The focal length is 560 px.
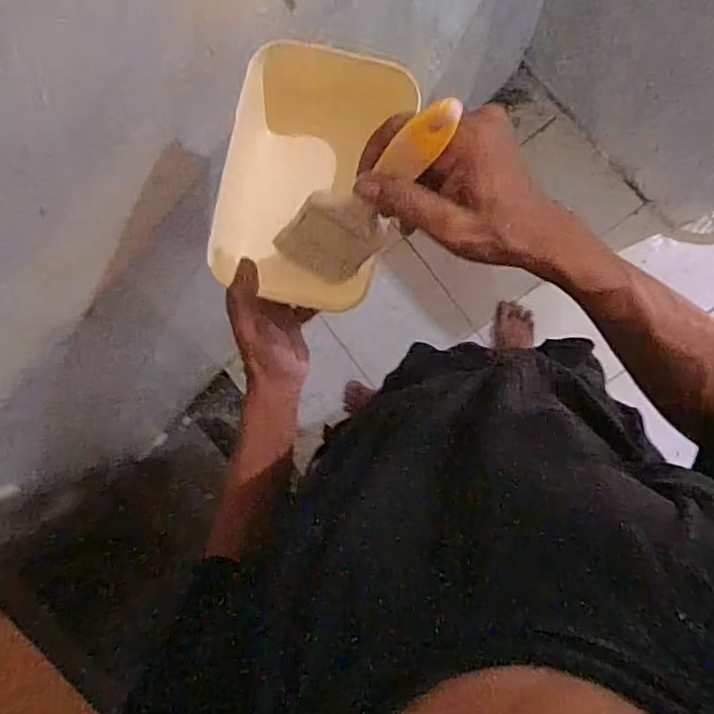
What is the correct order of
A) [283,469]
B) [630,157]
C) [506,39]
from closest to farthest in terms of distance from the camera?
[283,469]
[506,39]
[630,157]

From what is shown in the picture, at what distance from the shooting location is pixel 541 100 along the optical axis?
4.199 ft

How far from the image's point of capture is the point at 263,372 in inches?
18.85

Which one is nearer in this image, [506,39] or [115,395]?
[115,395]

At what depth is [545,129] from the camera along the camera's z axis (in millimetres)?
1318

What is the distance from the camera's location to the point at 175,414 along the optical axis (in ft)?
2.500

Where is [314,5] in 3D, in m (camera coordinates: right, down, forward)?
(-0.041, -0.335, 0.537)

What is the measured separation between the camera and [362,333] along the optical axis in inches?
56.09

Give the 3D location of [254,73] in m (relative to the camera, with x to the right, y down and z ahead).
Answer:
(-0.079, -0.221, 0.438)

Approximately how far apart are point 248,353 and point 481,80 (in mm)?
907

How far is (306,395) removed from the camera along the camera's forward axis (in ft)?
4.723

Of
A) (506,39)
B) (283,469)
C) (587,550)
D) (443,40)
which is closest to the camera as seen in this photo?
(587,550)

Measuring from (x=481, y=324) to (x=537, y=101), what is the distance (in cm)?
52.5

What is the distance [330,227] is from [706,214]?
3.852ft

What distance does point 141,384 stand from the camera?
28.47 inches

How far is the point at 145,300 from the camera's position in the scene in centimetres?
69.4

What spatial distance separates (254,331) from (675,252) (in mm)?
1173

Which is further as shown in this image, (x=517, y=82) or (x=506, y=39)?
(x=517, y=82)

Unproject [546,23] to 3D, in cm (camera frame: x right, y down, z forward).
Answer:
(37.6, -66.2, 111.9)

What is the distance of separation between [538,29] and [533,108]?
183 millimetres

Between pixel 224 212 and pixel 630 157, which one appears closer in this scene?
pixel 224 212

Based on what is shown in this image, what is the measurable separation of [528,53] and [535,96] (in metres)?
0.103

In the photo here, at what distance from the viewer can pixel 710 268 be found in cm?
127.8
